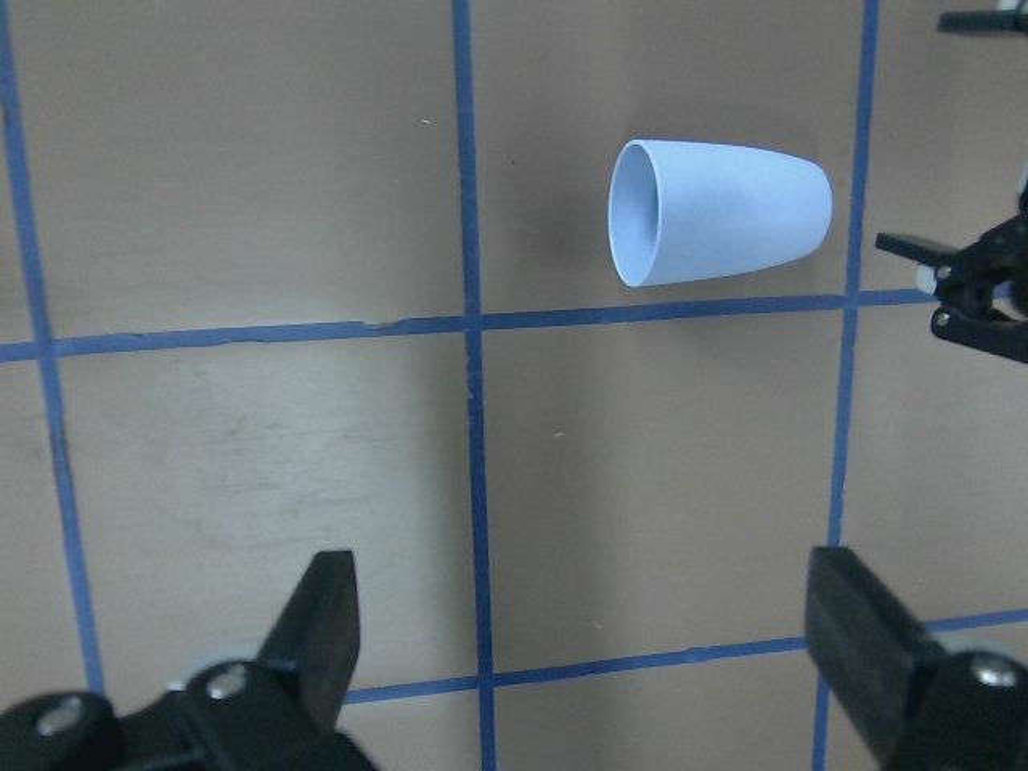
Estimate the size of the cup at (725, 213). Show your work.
Actual span ~ 12.8 cm
Edges: (609, 213), (831, 213)
Span in pixels = 831 - 609 = 222 px
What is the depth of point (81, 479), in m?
0.415
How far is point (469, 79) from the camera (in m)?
0.397
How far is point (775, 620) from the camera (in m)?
0.514
